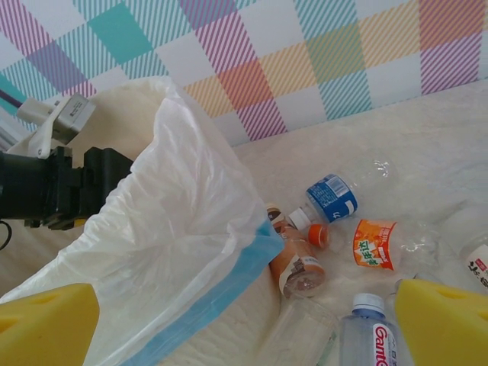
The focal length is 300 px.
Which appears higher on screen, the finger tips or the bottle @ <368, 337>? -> the finger tips
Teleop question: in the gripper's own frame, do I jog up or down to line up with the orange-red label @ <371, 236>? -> down
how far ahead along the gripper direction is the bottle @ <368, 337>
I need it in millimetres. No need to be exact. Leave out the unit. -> 127
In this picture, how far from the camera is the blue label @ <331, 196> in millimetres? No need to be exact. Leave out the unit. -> 409
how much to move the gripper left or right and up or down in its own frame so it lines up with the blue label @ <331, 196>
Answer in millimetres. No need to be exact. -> 121 right; 123 down
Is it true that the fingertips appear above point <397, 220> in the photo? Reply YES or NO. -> NO
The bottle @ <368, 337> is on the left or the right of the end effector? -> right
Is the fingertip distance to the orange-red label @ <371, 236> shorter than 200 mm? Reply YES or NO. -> NO
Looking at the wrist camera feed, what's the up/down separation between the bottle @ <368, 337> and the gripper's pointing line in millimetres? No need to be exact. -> 190 down
